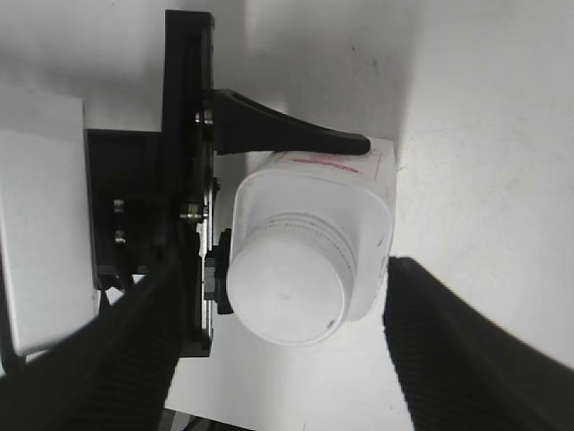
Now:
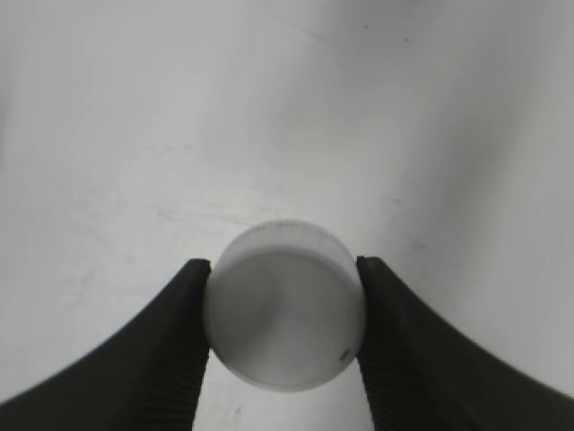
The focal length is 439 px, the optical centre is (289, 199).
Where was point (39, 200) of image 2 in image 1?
[472, 103]
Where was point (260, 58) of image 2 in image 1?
out of view
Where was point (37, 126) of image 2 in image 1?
[473, 24]
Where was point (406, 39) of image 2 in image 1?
out of view
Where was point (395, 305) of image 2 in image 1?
on the gripper
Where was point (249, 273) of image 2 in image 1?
moved
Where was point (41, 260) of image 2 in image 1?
[472, 164]
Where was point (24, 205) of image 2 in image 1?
[456, 111]
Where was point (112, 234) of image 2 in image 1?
[554, 125]
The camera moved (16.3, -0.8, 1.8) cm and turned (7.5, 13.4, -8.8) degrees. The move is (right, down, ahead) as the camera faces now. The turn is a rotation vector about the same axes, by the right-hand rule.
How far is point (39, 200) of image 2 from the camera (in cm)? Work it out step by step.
In image 1: (472, 103)
Lens distortion: small
With the camera's turn undone = (472, 103) rotated by (-7.5, -13.4, 8.8) degrees = (366, 185)
Parallax in x = 366 − 39 = 327 px
Pixels from centre = 366 − 289 = 77 px
Depth = (focal length × move right − pixels from centre × move ahead) ÷ parallax = (439 × 16.3 − 77 × 1.8) ÷ 327 = (7155.7 − 138.6) ÷ 327 = 7017.1 ÷ 327 = 21.5 cm
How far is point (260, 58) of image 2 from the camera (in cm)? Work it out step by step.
In image 1: out of view, so can't triangulate
Estimated depth ≈ 19.9 cm
